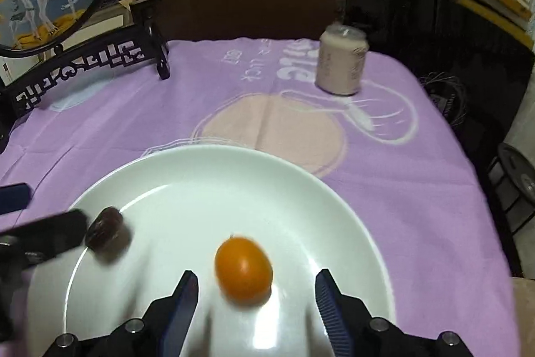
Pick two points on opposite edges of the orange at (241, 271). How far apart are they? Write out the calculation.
Actual size ≈ 3.4 cm
Edge pixels: (215, 273), (272, 269)
Size in the image = √((272 − 215)² + (273 − 269)²) = 57 px
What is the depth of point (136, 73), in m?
0.380
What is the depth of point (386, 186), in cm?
21.6
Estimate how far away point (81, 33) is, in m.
0.765
